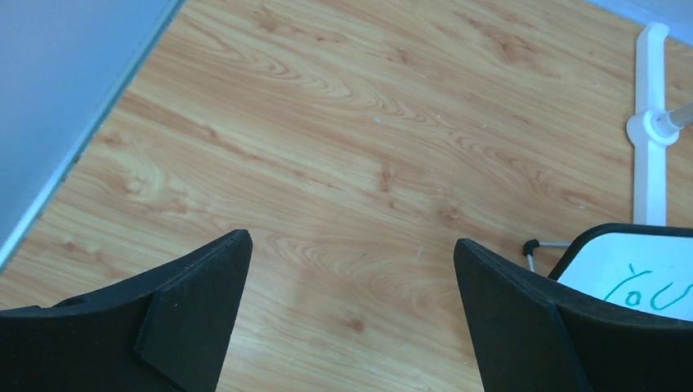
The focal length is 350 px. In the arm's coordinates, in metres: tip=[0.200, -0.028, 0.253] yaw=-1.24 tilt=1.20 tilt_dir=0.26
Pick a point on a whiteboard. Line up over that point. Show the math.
Whiteboard: at (628, 269)
Where the gripper would land: (316, 286)
Gap right in the image ≈ 0.222 m
Gap up in the image ≈ 0.006 m
Image right, in the arm's axes = (cos(yaw), sin(yaw)) = (cos(-1.24), sin(-1.24)) = (0.325, -0.946)
Image up, in the arm's axes = (-sin(yaw), cos(yaw)) = (0.946, 0.325)
Move = gap right × image right + gap up × image up = 0.222 × (0.325, -0.946) + 0.006 × (0.946, 0.325) = (0.078, -0.208) m
Target = tip + move = (0.200, -0.028) + (0.078, -0.208) = (0.278, -0.236) m
Length of the move = √(0.078² + (-0.208)²) = 0.222 m
Already lined up (within 0.02 m)? 0.222 ≥ 0.02, so no
